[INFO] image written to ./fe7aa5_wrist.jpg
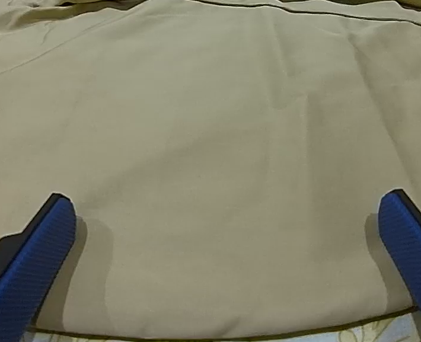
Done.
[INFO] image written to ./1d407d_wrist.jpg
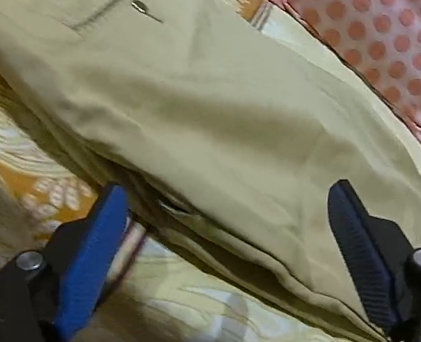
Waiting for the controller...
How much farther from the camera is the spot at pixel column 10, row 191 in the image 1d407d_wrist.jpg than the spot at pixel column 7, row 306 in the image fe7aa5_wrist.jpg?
1.8 inches.

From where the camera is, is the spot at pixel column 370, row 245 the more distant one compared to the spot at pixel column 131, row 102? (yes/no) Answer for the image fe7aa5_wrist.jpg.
No.

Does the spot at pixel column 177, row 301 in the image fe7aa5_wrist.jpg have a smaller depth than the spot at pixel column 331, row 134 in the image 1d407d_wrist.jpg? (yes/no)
Yes.

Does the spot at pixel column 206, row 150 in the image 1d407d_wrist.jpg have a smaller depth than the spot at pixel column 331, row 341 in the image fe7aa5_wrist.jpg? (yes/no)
No.

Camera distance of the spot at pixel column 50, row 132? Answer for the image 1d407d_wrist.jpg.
5.5 inches.

